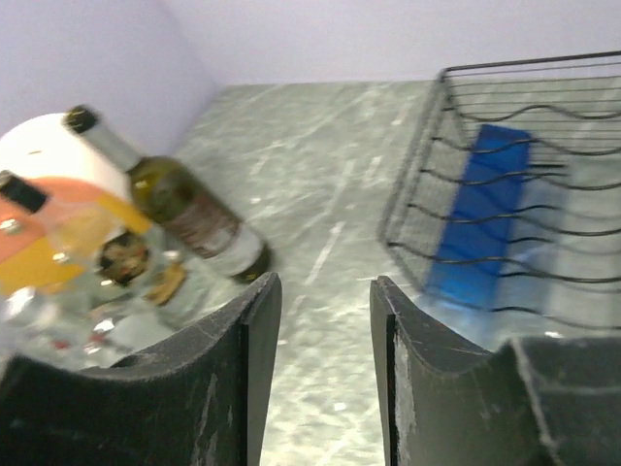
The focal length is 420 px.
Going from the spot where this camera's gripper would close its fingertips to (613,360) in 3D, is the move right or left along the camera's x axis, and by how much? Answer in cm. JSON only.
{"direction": "right", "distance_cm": 1.8}

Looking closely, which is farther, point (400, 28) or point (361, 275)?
point (400, 28)

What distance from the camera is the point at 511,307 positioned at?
1.289ft

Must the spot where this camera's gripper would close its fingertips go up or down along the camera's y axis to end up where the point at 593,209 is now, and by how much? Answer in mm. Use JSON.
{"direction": "up", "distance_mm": 42}

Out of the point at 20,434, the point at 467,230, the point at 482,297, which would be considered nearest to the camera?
the point at 20,434

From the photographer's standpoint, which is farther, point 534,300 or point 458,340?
point 534,300

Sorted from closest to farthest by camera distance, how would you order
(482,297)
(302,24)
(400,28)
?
(482,297)
(400,28)
(302,24)

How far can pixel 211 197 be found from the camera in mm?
499

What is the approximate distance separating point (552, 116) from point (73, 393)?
0.572 metres

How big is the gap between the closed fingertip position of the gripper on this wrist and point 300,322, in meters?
0.376

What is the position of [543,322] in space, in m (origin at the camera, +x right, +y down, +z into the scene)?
(0.216, 0.083, 0.373)

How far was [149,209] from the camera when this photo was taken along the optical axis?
18.40 inches

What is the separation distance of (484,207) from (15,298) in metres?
0.433

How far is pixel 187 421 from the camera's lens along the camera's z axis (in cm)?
6.3

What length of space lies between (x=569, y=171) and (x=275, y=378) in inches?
15.90

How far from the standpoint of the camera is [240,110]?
0.880 meters

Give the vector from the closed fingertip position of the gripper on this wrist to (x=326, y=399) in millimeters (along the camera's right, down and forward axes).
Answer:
(12, 157, 295)

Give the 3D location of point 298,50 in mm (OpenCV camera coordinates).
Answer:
(-21, -327, 758)

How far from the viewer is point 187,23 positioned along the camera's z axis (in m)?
0.871

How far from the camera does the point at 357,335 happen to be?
1.529ft

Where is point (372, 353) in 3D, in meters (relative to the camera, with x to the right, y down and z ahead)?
(0.066, 0.129, 0.445)

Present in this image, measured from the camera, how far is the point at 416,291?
453mm

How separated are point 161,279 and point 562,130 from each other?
535 millimetres

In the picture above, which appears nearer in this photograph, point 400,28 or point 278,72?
point 400,28

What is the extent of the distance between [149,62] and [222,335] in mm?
926

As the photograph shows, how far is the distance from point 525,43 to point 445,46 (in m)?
0.110

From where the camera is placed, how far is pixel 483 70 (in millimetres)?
582
